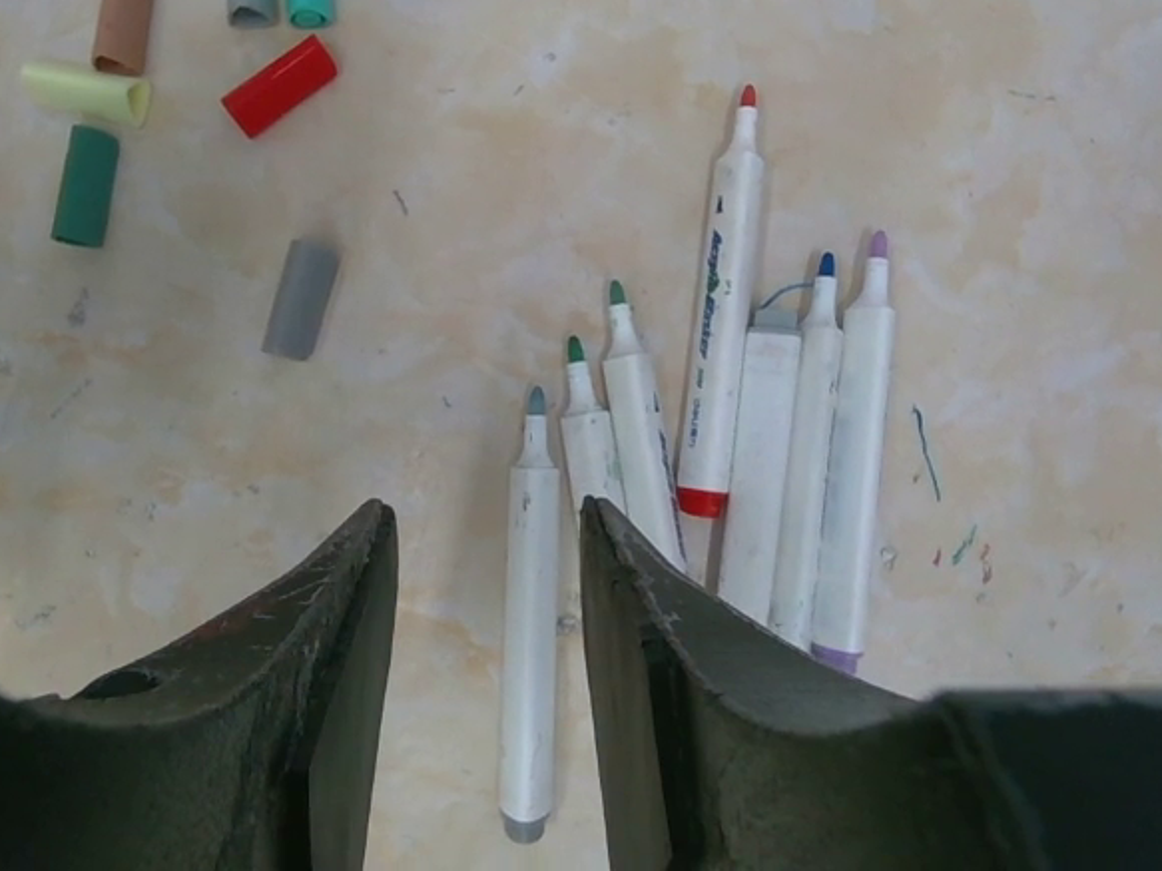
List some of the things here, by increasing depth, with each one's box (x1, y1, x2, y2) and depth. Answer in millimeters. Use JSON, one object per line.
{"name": "white marker", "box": [811, 231, 895, 674], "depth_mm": 211}
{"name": "white marker", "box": [769, 253, 843, 650], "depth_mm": 212}
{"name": "white marker", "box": [718, 309, 801, 626], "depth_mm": 212}
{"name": "white marker", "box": [562, 337, 626, 514], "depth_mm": 215}
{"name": "white marker", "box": [676, 86, 765, 584], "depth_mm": 216}
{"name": "white marker", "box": [602, 281, 686, 572], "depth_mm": 216}
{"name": "white marker", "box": [500, 387, 562, 843], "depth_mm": 216}
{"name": "gray marker cap", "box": [261, 239, 339, 361], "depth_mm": 221}
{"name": "green marker cap", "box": [52, 126, 120, 247], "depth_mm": 223}
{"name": "red marker cap", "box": [221, 36, 337, 140], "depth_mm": 223}

